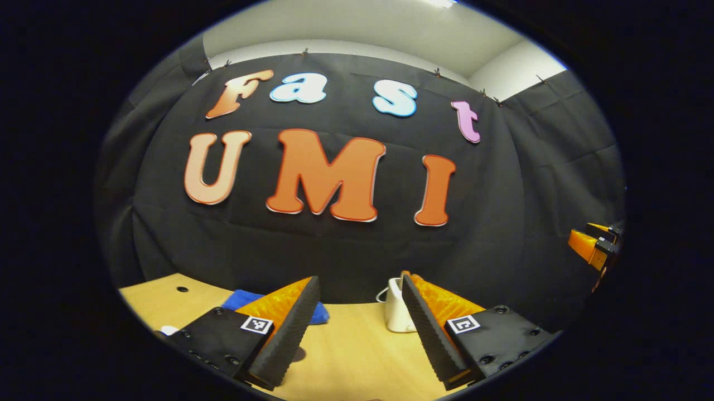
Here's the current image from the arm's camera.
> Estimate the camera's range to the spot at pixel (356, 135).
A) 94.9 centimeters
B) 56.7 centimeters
B) 56.7 centimeters
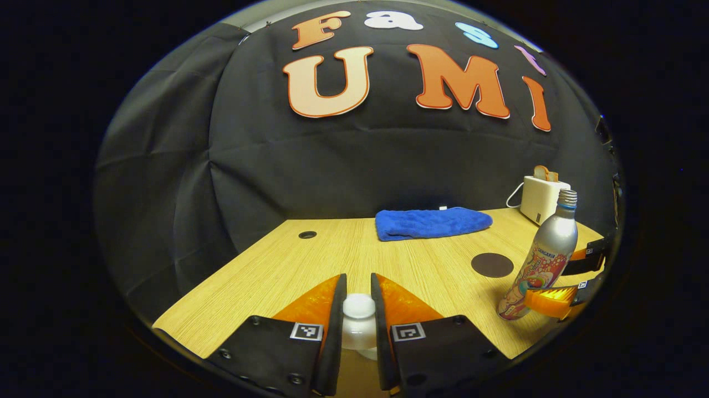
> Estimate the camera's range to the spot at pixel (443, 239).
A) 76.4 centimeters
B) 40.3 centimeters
B) 40.3 centimeters
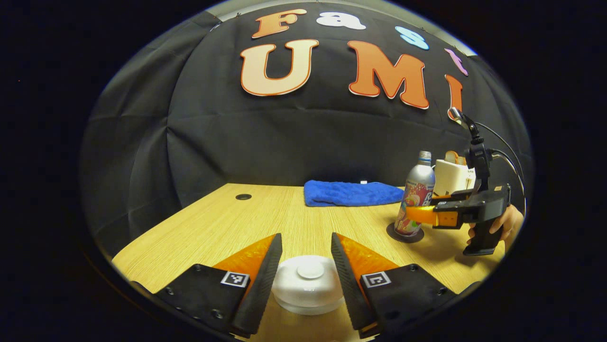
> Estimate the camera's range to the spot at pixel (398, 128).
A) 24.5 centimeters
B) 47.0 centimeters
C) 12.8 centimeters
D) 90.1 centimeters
B) 47.0 centimeters
